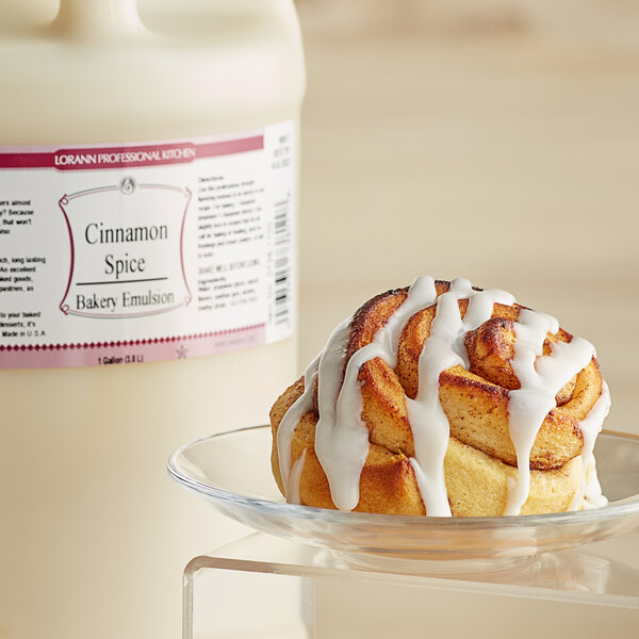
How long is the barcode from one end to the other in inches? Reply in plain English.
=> I'd say 1.7 in.
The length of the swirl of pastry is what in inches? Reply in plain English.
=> close to 3.9 in
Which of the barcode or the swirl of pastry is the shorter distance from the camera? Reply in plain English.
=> Going with the swirl of pastry.
